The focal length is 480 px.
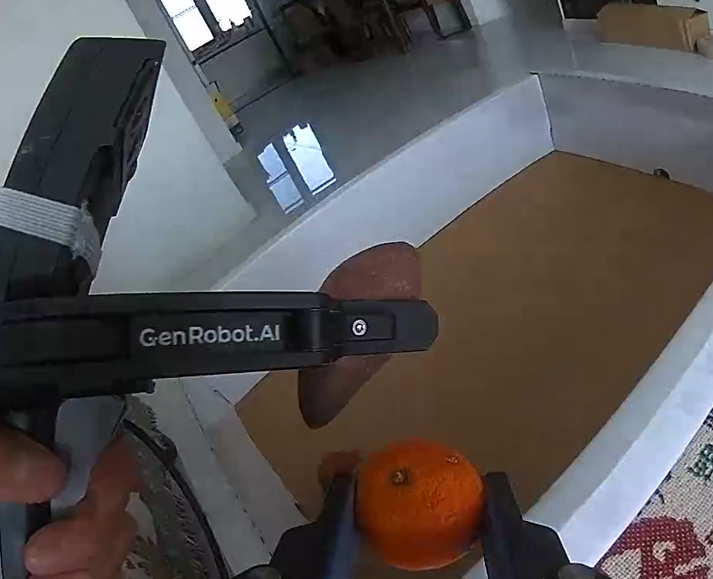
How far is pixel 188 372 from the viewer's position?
0.106m

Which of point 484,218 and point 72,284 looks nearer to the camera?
point 72,284

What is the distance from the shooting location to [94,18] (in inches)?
58.09

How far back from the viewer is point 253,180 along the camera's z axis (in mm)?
2713

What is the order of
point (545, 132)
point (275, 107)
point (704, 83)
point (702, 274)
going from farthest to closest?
1. point (275, 107)
2. point (704, 83)
3. point (545, 132)
4. point (702, 274)

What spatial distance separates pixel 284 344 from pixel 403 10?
4.474 meters

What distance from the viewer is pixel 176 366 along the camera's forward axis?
10.5 cm

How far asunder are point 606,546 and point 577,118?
0.421m

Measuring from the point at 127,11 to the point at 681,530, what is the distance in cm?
214.4

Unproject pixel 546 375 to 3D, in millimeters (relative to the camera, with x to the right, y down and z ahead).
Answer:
(124, 54, 289)

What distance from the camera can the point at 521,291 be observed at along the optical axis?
35.7 cm

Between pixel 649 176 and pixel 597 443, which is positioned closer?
pixel 597 443

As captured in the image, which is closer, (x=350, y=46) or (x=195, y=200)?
(x=195, y=200)

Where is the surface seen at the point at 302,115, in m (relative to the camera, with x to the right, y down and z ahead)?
(-0.431, -1.325, 3.450)

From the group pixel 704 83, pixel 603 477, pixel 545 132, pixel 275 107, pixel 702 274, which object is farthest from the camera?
pixel 275 107

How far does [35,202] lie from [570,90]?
1.575 feet

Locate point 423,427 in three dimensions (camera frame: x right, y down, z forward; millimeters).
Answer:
(44, 90, 301)

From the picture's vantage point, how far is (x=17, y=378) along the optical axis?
0.297ft

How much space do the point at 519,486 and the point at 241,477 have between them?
0.182 m

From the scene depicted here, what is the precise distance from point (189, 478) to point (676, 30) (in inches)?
113.61

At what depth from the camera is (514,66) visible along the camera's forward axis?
100.40 inches

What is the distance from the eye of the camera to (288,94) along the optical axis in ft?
14.500

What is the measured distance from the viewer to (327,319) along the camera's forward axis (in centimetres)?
12.5
